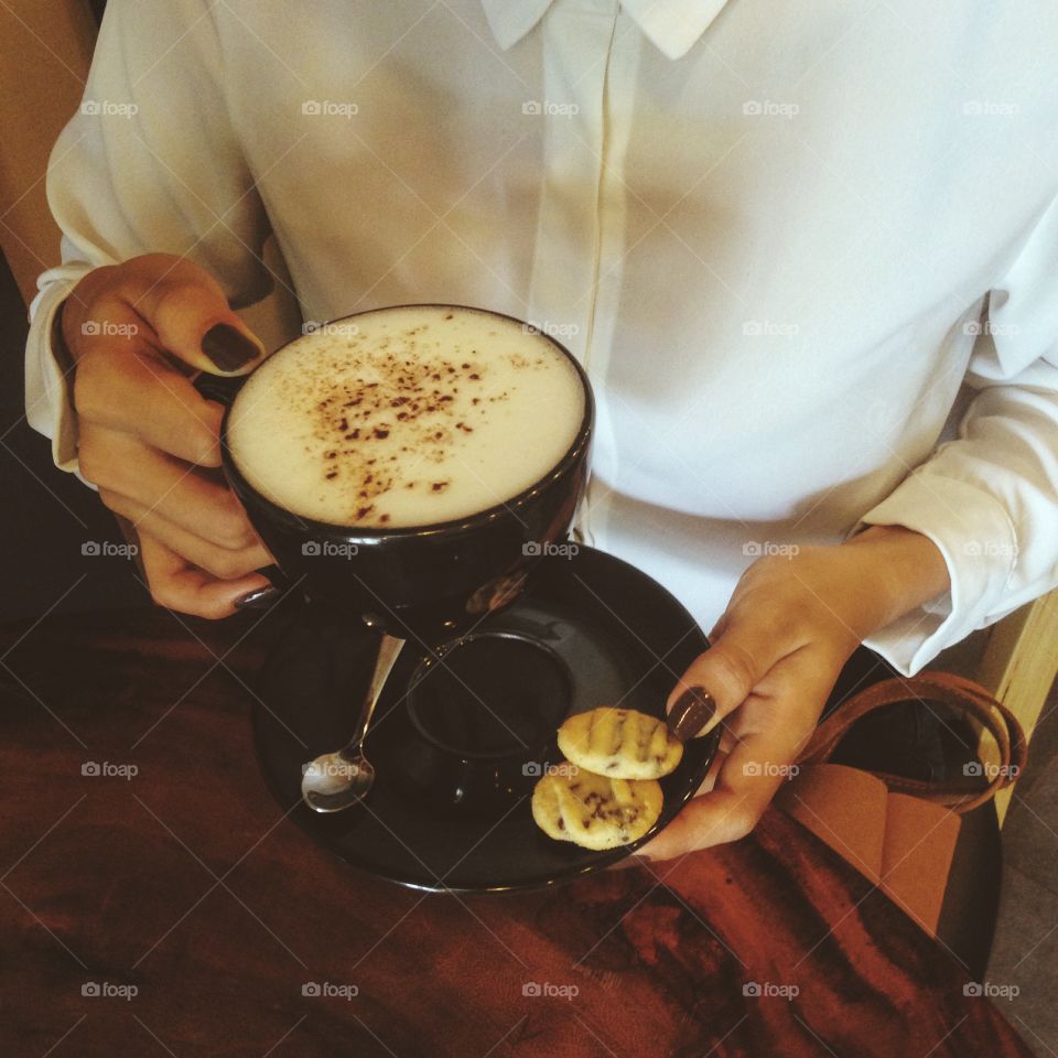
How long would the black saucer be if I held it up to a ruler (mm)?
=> around 164 millimeters
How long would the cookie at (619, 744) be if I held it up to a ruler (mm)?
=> around 42 millimeters
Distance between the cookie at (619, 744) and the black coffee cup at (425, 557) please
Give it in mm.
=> around 115 millimeters
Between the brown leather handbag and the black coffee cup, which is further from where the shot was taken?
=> the brown leather handbag
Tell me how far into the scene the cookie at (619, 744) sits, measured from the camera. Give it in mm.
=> around 443 millimeters
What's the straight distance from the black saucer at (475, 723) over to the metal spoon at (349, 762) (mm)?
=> around 49 millimeters
